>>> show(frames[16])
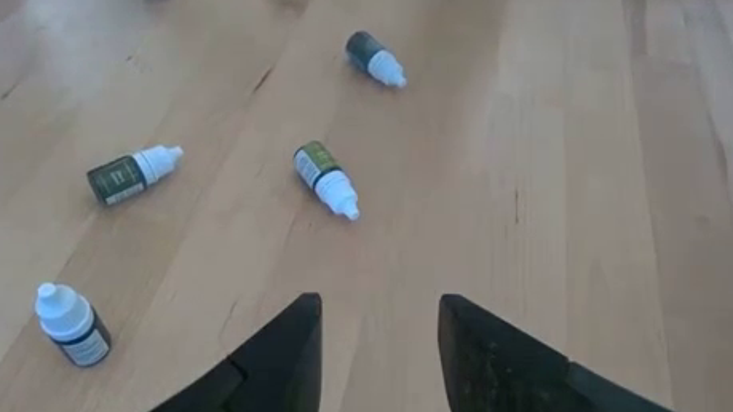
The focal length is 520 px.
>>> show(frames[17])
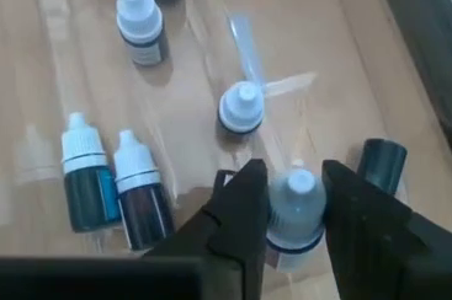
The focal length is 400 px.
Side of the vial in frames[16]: left.
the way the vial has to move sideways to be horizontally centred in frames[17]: right.
